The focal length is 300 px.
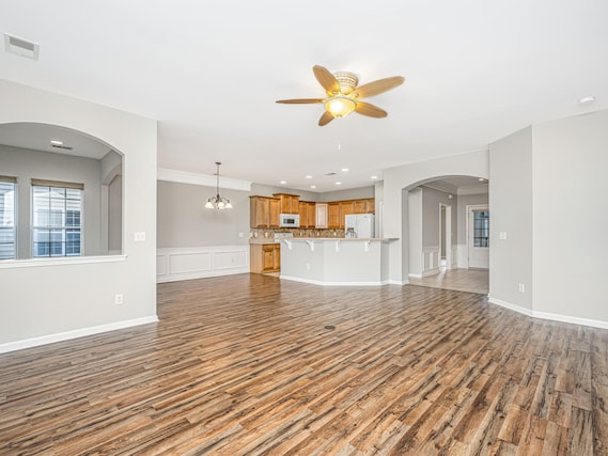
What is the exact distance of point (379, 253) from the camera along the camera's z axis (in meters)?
6.67

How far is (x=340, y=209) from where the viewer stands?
1044 centimetres

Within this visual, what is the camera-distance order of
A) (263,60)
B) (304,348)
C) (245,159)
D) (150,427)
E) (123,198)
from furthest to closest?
1. (245,159)
2. (123,198)
3. (304,348)
4. (263,60)
5. (150,427)

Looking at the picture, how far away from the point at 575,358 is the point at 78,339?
17.2 ft

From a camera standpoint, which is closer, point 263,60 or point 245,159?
point 263,60

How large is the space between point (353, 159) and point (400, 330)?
12.3 ft

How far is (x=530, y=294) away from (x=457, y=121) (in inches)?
107

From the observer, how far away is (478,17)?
2127mm

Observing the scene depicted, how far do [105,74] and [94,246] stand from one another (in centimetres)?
431

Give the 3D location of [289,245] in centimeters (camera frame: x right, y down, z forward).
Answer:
(-39, 44, 759)

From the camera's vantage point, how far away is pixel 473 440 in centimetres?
178

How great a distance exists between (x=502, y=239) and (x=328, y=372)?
3.95 meters

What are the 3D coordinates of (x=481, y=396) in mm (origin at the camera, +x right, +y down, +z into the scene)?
(1319, 1258, 2246)

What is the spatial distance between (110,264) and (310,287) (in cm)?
385

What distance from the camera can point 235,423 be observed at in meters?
1.90

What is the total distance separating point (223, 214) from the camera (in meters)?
8.45

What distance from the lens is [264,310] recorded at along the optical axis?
464 centimetres

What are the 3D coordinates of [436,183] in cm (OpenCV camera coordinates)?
(365, -124, 830)

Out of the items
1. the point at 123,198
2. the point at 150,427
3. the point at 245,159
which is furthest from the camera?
the point at 245,159

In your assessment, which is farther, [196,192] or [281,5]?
[196,192]

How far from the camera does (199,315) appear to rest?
14.3ft

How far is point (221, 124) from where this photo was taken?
4234mm

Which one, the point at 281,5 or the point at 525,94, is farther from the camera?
the point at 525,94
